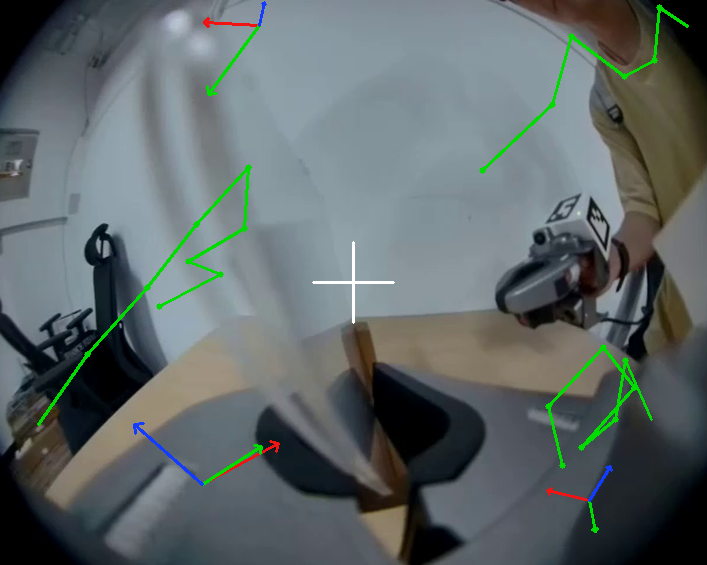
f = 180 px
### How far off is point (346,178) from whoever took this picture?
~0.350 meters

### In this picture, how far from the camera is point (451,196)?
~0.349 meters

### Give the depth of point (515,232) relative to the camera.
~0.359 meters

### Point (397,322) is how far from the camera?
~0.405 meters

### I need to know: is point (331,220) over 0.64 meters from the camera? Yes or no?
no

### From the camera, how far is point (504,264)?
~0.385 meters

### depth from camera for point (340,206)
~0.368 meters

